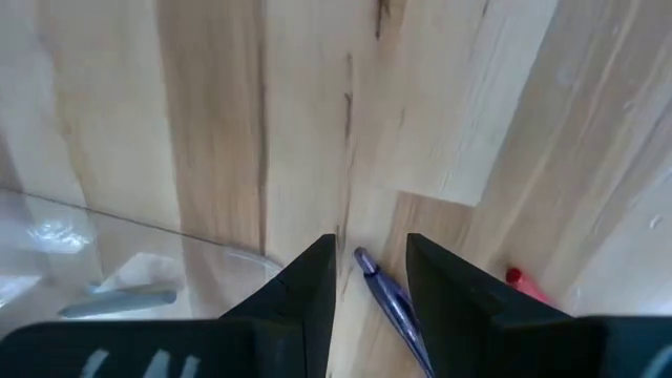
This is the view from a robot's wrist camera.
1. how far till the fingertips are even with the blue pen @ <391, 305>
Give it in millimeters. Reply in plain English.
The approach depth from the fingertips to the blue pen @ <391, 305> is about 36 mm.
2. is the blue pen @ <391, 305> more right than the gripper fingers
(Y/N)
Y
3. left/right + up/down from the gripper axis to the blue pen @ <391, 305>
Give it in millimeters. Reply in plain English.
The alignment correction needed for the blue pen @ <391, 305> in the gripper's own frame is 13 mm to the right and 51 mm down.
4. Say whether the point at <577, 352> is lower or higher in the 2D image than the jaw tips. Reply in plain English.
The point at <577, 352> is lower in the 2D image.
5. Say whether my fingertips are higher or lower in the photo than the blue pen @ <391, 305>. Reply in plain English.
In the photo, the fingertips appear higher than the blue pen @ <391, 305>.
